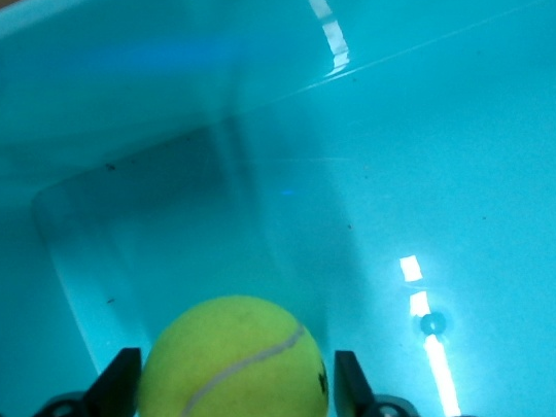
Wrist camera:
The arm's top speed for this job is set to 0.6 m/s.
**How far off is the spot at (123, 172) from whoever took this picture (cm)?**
The z-distance from the camera to the spot at (123, 172) is 16.9 cm.

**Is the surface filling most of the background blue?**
Yes, most of the background is a bright blue surface.

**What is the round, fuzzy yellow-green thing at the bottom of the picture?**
A tennis ball

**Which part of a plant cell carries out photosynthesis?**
The chloroplast

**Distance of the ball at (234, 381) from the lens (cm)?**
As far as I can tell, the ball at (234, 381) is 11.3 cm from the camera.

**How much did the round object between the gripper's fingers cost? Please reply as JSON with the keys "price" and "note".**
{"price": null, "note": "The photo doesn't show what it cost, so I can't tell."}

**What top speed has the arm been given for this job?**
0.6 m/s

